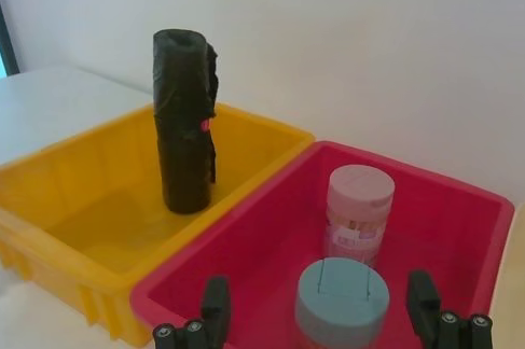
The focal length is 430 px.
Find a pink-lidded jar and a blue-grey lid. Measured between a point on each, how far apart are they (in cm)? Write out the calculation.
Pink-lidded jar: at (360, 189), depth ≈ 31.6 cm
Blue-grey lid: at (341, 306), depth ≈ 22.0 cm
Difference in the image plane ≈ 6.7 cm
Depth difference = 31.6 - 22.0 = 9.6 cm
Straight-line distance = √(difference in the image plane² + depth difference²) = √(6.7² + 9.6²) = 11.7 cm
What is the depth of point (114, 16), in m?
0.614
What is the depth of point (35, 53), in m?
0.792
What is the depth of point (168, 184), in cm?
39.2
